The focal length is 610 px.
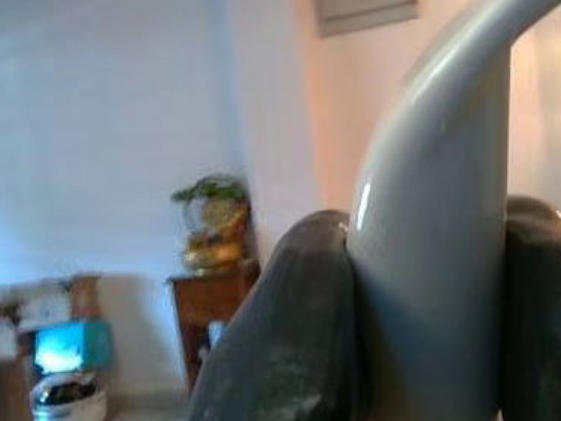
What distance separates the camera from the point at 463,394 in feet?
0.254

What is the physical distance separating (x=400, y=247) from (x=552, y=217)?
0.079 feet

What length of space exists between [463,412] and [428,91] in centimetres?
4.3

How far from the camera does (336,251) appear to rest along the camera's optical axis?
76 mm

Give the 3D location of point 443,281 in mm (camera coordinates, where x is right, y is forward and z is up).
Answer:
(20, 71, -9)

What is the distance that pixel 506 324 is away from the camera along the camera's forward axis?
0.074 meters

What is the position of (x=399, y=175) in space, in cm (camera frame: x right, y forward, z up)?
(1.4, 6.9, 0.4)

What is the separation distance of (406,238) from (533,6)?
29mm

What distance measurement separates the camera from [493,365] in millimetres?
77

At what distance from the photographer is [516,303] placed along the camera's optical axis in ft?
0.233

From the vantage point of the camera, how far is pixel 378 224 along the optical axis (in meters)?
0.072

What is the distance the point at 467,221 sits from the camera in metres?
0.069

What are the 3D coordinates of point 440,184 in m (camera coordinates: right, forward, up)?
(0.018, 0.068, 0.003)

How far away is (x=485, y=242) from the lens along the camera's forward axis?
0.233 ft

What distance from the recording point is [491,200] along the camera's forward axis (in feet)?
0.229
